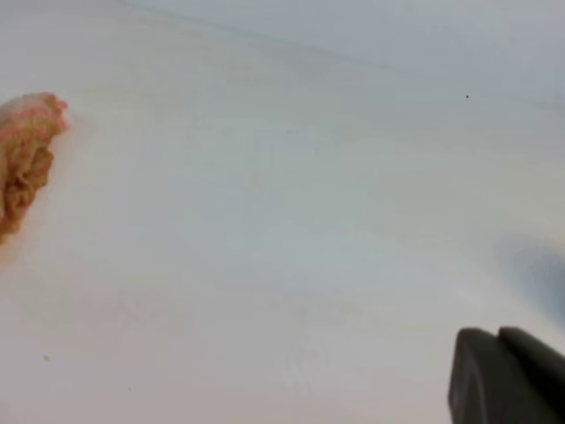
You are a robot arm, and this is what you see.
Question: Is the surface at (121, 202) less than 200 mm out from the lens?
Answer: nope

Question: The surface at (454, 79) and the surface at (27, 378): which of them is farther from the lens?
Answer: the surface at (454, 79)

Question: Relative to the camera, is the surface at (462, 32) farther off than the surface at (324, 321)?
Answer: yep

Question: Quick sanity check: the surface at (387, 38) more than 1100 mm out from the camera?
Answer: nope

